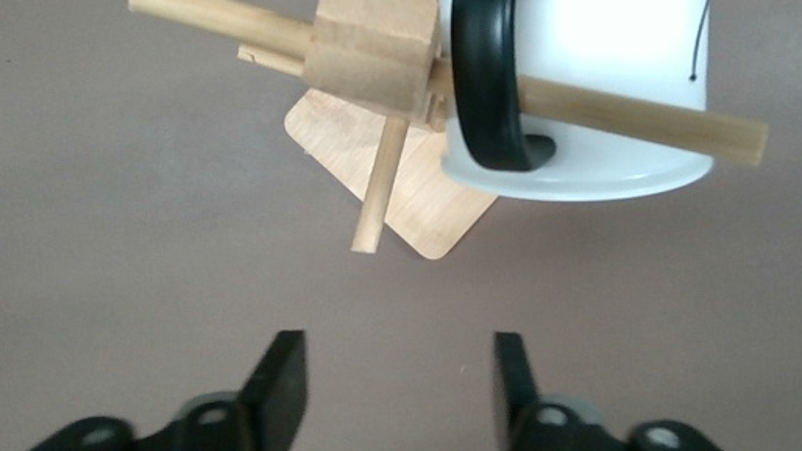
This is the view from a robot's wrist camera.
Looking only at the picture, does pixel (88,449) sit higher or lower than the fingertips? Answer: lower
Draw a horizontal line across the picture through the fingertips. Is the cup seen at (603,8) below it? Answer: no
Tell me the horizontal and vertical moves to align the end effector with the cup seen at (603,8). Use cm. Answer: 5.3 to the right and 10.0 up
